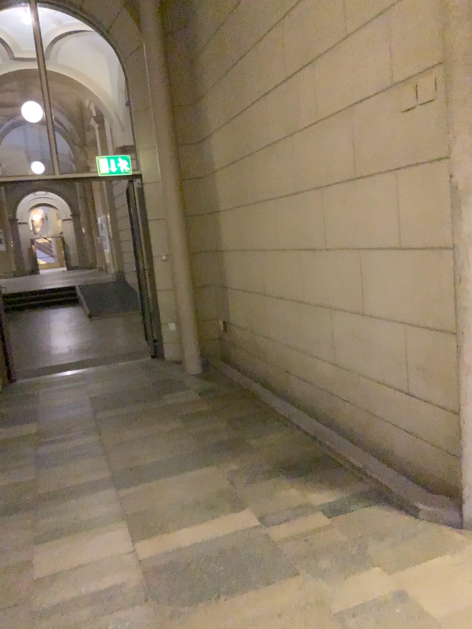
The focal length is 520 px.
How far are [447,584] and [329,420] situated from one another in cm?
172

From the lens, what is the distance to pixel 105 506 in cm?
285

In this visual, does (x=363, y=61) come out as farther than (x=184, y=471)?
No

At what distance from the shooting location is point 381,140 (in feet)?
9.06

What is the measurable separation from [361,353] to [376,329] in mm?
252

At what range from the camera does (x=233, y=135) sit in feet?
15.5

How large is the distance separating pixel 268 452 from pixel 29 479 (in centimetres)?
150

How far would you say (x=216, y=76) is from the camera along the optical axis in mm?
4953

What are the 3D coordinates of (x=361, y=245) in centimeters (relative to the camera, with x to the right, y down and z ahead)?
(74, -36, 308)

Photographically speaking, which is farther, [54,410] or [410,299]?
[54,410]

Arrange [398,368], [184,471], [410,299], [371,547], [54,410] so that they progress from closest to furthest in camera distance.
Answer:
[371,547]
[410,299]
[398,368]
[184,471]
[54,410]

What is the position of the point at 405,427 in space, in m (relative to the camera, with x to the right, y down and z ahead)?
(0.95, 0.67, 2.92)

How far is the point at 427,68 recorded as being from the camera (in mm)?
2344

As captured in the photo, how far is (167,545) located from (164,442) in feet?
4.17

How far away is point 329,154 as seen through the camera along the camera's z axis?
3256 millimetres

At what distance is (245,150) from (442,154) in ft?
7.95

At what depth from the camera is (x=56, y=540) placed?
2.56 m

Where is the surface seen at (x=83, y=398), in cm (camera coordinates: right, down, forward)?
(-140, 84, 485)

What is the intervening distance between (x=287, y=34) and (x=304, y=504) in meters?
2.97

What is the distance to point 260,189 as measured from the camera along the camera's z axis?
432 cm

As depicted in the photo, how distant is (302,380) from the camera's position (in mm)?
4074

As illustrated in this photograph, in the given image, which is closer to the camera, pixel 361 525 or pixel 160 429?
pixel 361 525

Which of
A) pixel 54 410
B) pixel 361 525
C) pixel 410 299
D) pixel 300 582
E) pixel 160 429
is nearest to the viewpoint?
pixel 300 582
